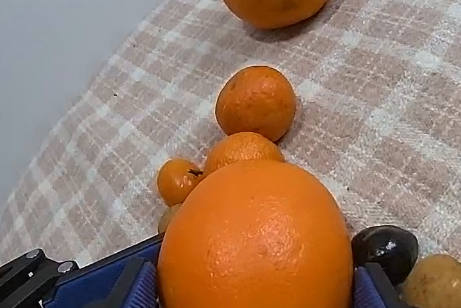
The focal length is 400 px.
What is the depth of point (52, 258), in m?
0.23
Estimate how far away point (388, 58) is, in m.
0.18
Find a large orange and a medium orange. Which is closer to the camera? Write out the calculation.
Large orange: at (256, 250), depth: about 10.2 cm
Medium orange: at (256, 99), depth: about 17.7 cm
Depths: 10.2 < 17.7
Closer: large orange
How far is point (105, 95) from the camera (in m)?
0.31
